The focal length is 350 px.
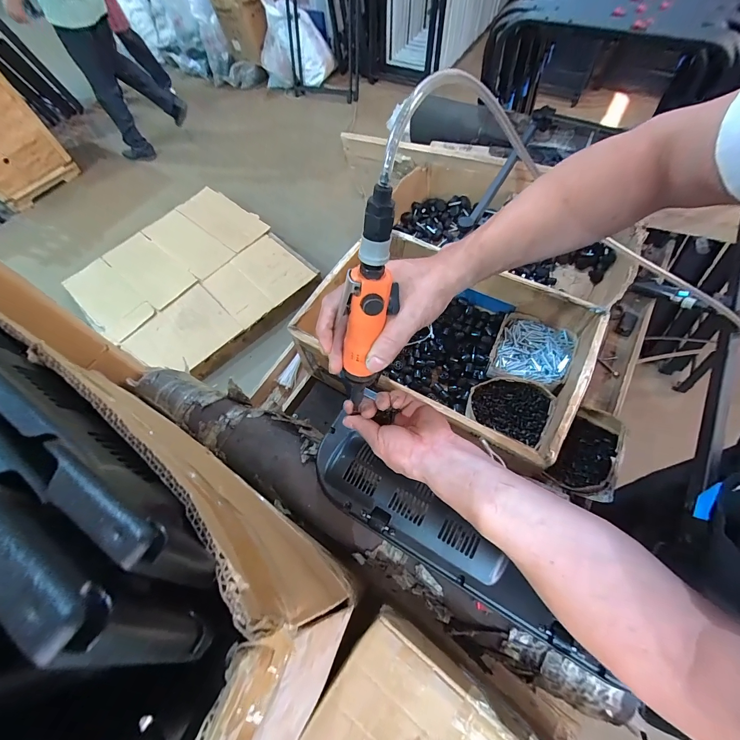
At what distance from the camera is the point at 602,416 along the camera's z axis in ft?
2.249

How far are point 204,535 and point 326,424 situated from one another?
0.600m

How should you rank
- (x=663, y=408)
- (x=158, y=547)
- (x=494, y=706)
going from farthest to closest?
(x=663, y=408) → (x=494, y=706) → (x=158, y=547)

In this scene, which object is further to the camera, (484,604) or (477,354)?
(477,354)

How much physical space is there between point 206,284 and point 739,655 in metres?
2.003

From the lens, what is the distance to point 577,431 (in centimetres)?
72.0

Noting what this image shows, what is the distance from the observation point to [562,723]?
0.533 meters

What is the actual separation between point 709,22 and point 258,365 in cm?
170.2

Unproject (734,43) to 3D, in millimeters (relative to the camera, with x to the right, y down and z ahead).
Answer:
(696, -623, 664)

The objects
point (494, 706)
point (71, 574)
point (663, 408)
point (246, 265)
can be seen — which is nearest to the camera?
point (71, 574)

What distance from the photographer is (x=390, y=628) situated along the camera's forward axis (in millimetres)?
380

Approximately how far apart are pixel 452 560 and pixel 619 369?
0.667 metres

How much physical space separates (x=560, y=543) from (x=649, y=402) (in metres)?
1.487

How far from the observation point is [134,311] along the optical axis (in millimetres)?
1695

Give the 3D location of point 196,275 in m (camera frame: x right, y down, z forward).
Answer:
(-0.917, -0.503, 1.842)

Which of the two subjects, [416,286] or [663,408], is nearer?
[416,286]

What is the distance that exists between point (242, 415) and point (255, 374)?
1119mm

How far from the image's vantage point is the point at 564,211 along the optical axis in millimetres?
336

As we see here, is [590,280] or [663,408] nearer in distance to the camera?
[590,280]

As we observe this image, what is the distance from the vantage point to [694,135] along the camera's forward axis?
1.016 feet

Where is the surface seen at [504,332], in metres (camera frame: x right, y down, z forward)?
(0.295, -0.082, 0.761)

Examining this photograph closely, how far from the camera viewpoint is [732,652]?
0.766 ft

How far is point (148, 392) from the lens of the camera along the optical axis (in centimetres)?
61.7
